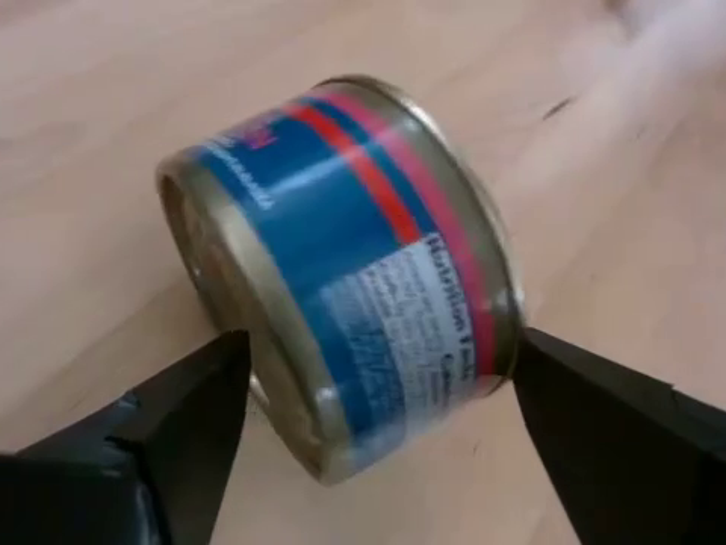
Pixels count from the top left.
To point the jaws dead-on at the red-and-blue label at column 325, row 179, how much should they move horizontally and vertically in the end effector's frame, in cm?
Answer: left 1.1 centimetres and up 4.1 centimetres
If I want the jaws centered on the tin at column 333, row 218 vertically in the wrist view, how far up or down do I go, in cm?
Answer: up 3.6 centimetres
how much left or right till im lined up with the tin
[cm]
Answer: left 0.9 centimetres
